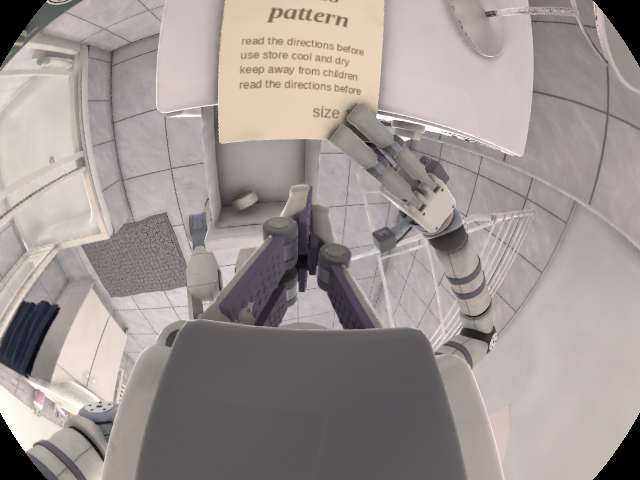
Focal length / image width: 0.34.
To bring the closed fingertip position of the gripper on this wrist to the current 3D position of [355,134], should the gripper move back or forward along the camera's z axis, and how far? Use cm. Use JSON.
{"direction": "forward", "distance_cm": 5.1}

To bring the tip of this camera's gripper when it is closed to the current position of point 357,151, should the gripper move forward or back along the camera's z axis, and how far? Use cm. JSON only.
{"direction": "forward", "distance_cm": 4.5}

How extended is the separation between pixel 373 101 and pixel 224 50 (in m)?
0.136

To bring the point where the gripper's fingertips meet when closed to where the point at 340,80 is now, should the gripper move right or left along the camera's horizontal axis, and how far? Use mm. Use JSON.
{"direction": "right", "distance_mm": 24}

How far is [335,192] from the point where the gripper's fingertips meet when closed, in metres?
1.063

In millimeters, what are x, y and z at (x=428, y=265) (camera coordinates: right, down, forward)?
(622, 146, 1147)

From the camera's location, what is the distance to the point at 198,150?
838 millimetres

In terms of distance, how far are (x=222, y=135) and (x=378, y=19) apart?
17.9 cm

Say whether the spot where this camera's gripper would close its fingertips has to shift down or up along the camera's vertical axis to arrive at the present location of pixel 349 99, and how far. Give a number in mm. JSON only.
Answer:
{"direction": "up", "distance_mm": 116}

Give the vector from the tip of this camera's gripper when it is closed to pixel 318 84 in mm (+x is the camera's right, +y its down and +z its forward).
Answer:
(5, -122, 17)

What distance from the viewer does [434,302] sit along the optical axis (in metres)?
1.111

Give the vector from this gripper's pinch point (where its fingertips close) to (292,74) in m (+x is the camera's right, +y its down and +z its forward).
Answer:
(-0.016, -0.126, 0.008)

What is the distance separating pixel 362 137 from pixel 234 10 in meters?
0.164

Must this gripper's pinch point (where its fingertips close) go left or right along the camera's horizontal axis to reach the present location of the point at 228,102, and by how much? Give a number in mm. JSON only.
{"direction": "left", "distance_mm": 65}

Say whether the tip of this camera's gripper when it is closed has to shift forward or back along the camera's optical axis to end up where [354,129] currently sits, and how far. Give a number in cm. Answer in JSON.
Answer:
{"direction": "forward", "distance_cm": 4.8}

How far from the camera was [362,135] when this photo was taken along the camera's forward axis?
0.185m

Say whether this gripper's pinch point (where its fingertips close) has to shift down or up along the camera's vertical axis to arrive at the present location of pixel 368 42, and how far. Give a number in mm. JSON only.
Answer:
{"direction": "up", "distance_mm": 169}

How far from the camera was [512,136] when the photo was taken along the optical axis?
10.05 inches

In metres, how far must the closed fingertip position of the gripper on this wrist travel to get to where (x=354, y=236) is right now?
1.245

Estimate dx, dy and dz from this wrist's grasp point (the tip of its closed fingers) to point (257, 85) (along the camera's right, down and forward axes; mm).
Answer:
(-43, -114, 5)
